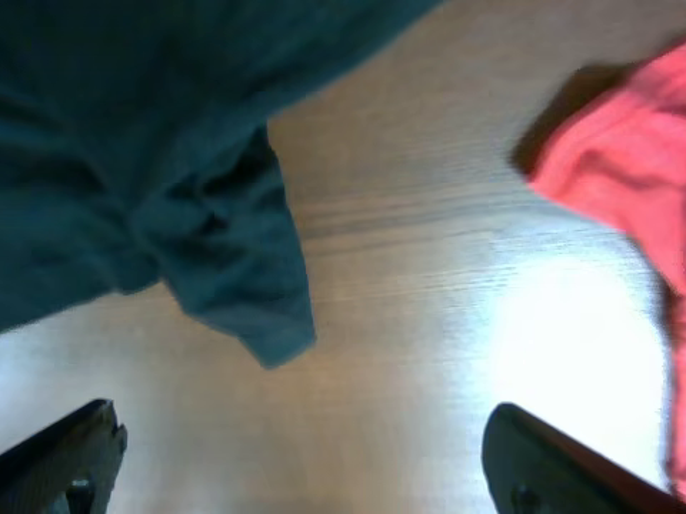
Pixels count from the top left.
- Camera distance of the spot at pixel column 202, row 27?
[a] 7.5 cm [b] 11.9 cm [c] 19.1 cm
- c
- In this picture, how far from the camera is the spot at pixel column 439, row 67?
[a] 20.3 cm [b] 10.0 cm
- a
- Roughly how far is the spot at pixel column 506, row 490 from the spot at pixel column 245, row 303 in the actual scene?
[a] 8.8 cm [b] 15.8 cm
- b
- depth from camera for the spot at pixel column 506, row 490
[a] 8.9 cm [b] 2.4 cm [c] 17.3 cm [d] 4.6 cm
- a
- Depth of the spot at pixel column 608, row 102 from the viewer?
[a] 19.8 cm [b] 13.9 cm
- a
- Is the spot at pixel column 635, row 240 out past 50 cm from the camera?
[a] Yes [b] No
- b
